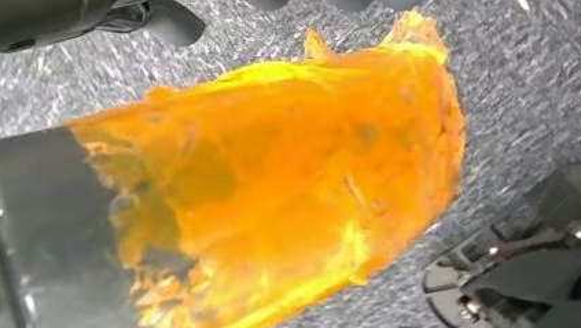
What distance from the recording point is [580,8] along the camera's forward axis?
21.16 inches

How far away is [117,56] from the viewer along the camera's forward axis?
0.755 m

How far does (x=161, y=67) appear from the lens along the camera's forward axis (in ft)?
2.393

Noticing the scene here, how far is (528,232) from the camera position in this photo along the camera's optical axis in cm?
57.9

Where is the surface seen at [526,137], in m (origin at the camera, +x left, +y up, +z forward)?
(-0.225, 0.025, 0.572)

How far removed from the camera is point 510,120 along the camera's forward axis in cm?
57.6

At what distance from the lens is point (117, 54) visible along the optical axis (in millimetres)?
754

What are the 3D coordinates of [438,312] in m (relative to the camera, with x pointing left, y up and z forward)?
(-0.153, -0.154, 0.624)

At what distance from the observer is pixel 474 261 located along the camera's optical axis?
0.602 m

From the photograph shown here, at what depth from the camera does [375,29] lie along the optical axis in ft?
2.021

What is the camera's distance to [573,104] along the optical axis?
1.810 ft
